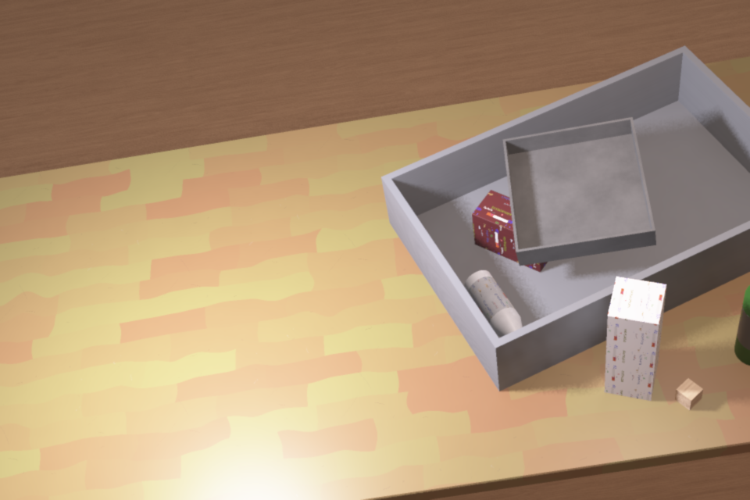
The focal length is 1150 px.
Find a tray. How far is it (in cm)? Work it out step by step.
Pixel: (578, 192)
Edges: (510, 201), (645, 181)
Size in the image = sqrt((645 - 510)**2 + (201 - 181)**2) = 136 px
True size ~ 21.9 cm
Depth = focal length * true size / size in the image = 1150 * 21.9 / 136 = 185.2 cm
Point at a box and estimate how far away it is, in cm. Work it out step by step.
Pixel: (633, 337)
Edges: (607, 335), (659, 341)
Size in the image = sqrt((659 - 607)**2 + (341 - 335)**2) = 52 px
True size ~ 7.2 cm
Depth = focal length * true size / size in the image = 1150 * 7.2 / 52 = 159.2 cm
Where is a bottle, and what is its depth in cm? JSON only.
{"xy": [493, 303], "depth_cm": 183.5}
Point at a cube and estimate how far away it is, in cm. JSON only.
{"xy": [688, 394], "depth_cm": 171.2}
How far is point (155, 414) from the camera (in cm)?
184.6
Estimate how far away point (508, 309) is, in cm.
182.4
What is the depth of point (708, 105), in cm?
203.5
